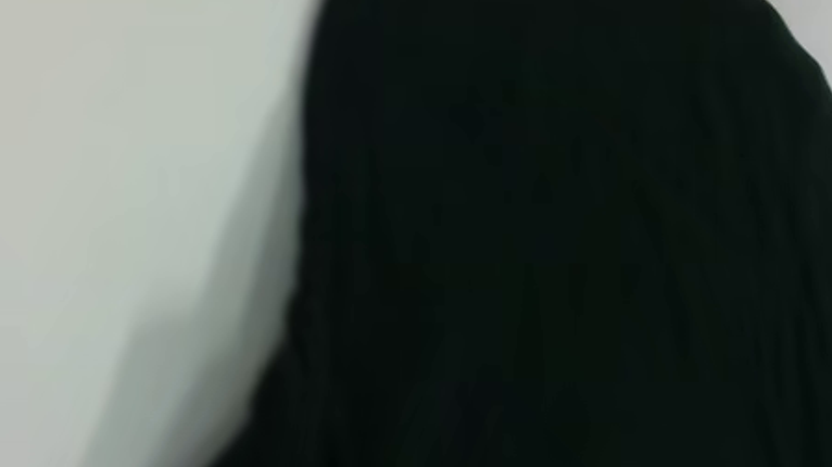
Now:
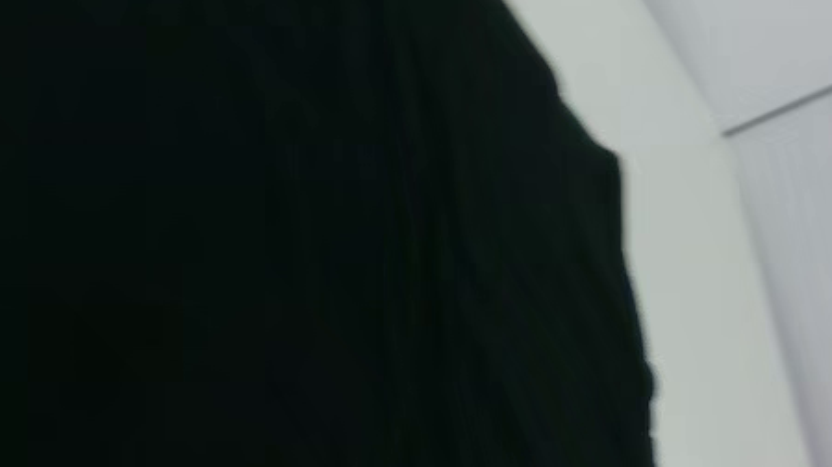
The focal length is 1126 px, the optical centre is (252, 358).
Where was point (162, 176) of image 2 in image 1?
[608, 292]
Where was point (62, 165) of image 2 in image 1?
[543, 283]
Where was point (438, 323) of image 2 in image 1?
[821, 426]
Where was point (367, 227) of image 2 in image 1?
[760, 337]
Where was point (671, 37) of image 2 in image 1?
out of view
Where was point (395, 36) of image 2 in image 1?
[775, 165]
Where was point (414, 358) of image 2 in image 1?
[803, 457]
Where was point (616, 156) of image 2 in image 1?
out of view
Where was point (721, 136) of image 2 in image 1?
out of view
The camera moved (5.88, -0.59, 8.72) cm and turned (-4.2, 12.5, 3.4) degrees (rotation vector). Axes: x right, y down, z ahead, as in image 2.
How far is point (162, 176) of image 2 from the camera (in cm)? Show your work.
Same point in image 1: (608, 292)
Lens distortion: small
Without the rotation = (608, 292) rotated by (4.2, -12.5, -3.4) degrees = (346, 200)
Shift in x = 346 - 162 = 184 px
Pixels from centre = 346 - 252 = 94 px
Depth = (focal length * move right - pixels from centre * move ahead) / shift = (1126 * 5.88 - 94 * 8.72) / 184 = (6620.88 - 819.68) / 184 = 5801.2 / 184 = 31.5 cm
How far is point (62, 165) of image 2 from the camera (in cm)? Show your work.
Same point in image 1: (543, 283)
Lens distortion: small
Without the rotation = (543, 283) rotated by (4.2, -12.5, -3.4) degrees = (285, 193)
Shift in x = 285 - 62 = 223 px
Pixels from centre = 285 - 252 = 33 px
Depth = (focal length * move right - pixels from centre * move ahead) / shift = (1126 * 5.88 - 33 * 8.72) / 223 = (6620.88 - 287.76) / 223 = 6333.12 / 223 = 28.4 cm
